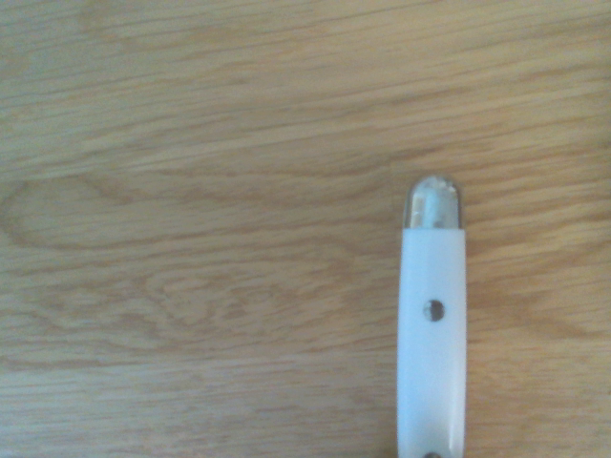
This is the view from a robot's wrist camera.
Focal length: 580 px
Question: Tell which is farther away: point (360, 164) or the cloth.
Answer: I'd need a view that shows the cloth, and this one doesn't.

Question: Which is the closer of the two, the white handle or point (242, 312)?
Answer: The white handle is nearer the lens.

